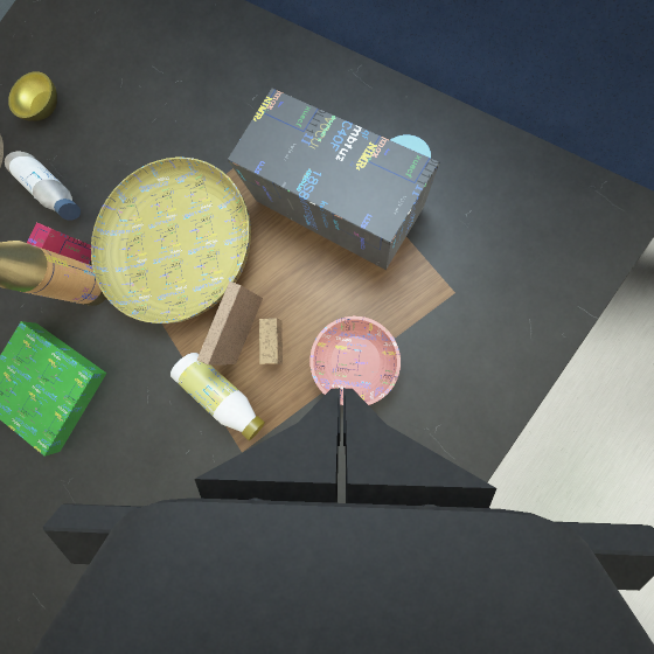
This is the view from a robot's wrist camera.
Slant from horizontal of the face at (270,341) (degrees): 2
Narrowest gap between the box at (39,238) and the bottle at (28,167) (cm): 3.5
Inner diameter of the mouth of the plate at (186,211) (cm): 24.8
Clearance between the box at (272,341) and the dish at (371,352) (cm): 4.6
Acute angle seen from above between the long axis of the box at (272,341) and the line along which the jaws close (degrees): 88
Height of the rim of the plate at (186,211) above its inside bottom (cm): 3.1
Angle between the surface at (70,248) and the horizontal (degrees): 90
